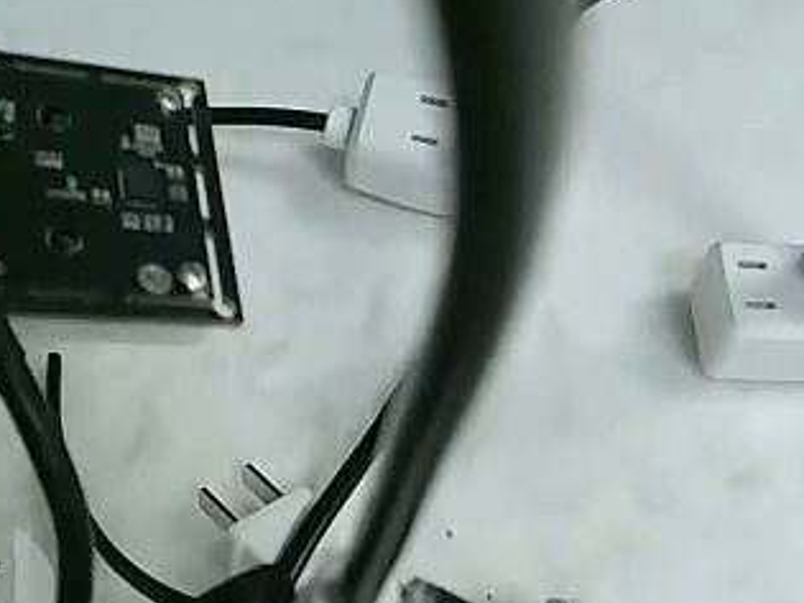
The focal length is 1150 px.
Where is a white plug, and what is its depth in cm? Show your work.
Pixel: (394, 136)
Edges: (389, 75), (389, 200)
Span in the image = 200 − 75 = 125 px
Physical span ≈ 3.0 cm
Depth = focal length × physical span ÷ span in the image = 1150 × 3.0 ÷ 125 = 27.6 cm
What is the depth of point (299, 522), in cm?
24.0
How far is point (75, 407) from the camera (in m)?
0.266
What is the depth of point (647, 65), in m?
0.325
